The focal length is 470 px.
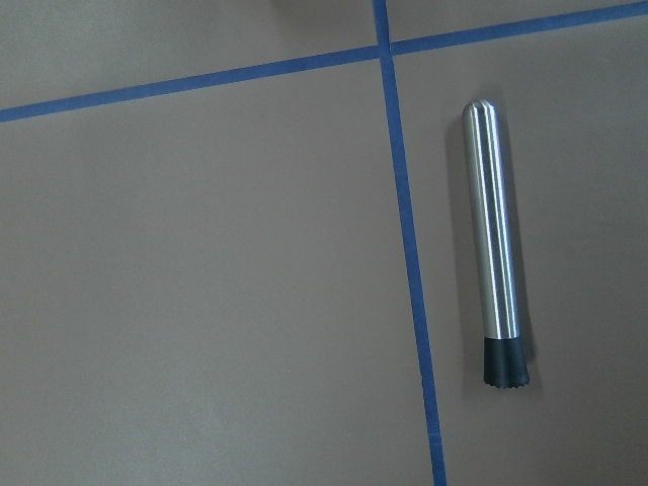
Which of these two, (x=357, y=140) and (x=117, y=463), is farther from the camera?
(x=117, y=463)

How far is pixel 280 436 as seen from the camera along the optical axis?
0.38 meters

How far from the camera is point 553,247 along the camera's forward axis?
35.1cm

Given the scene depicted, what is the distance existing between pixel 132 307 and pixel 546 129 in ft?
1.14

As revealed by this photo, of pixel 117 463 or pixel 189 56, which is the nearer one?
pixel 189 56

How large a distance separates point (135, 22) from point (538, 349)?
0.40 m

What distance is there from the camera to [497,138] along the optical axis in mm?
334

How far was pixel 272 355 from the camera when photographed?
374mm

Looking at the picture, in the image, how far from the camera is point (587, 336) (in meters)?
0.35

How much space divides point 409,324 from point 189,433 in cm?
19.9

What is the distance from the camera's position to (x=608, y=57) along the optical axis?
1.112ft

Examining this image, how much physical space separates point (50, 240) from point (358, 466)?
0.31 m

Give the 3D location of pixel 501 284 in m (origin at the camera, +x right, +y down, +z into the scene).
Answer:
(0.127, 0.027, 0.339)

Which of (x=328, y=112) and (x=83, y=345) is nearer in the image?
(x=328, y=112)

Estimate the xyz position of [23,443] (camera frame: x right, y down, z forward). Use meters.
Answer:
(-0.255, 0.168, 0.397)

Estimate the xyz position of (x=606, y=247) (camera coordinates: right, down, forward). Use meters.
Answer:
(0.209, 0.001, 0.348)

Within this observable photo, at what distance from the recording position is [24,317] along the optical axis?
0.39m

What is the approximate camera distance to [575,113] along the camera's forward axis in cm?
34.3

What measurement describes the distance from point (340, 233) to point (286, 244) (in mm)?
43

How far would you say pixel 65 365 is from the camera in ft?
1.27

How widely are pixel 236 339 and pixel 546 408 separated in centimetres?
24.5
